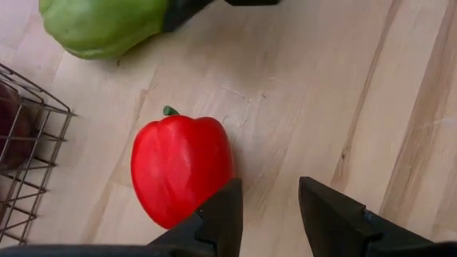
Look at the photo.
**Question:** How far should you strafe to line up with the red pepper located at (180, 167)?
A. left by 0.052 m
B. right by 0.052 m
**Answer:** A

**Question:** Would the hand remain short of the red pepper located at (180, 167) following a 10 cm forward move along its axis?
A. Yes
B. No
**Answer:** B

